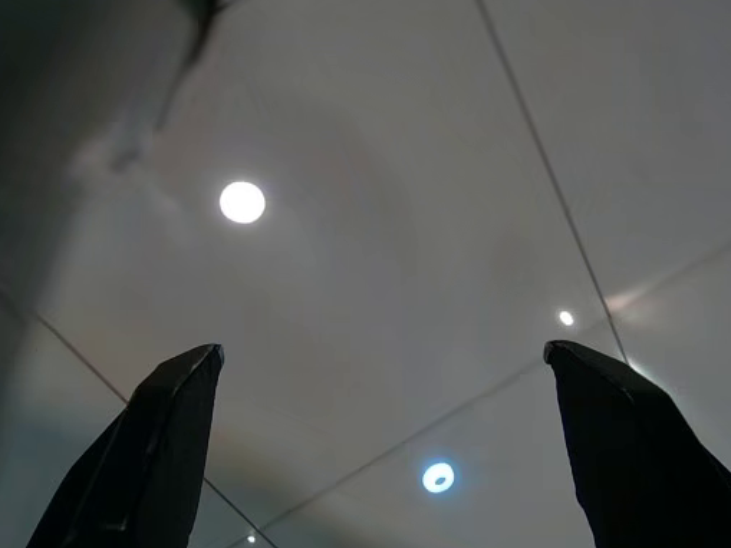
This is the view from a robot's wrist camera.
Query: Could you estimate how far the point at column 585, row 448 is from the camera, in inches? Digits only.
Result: 4
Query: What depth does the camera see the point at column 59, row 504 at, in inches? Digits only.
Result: 3
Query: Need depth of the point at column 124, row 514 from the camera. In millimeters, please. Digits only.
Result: 67
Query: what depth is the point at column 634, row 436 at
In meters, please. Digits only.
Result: 0.08
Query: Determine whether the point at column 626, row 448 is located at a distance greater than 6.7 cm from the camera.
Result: Yep.
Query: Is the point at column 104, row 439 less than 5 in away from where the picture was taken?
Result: Yep.
